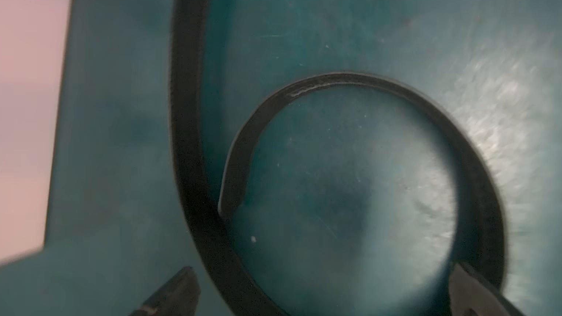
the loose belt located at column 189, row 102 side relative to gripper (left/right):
Left.
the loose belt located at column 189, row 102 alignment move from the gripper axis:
9.7 cm to the left, 3.0 cm up.
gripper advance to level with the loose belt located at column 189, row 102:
12.0 cm.
